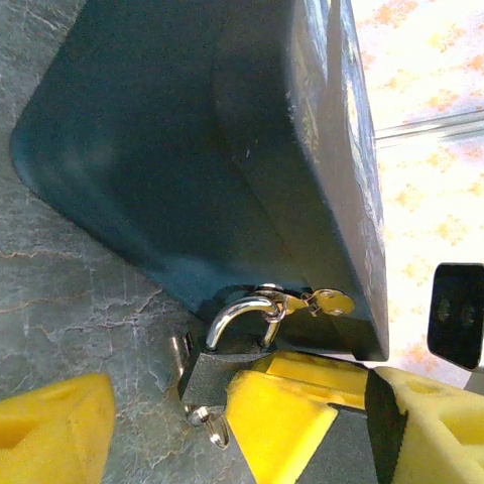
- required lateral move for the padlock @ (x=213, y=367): Left
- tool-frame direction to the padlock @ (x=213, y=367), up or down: Down
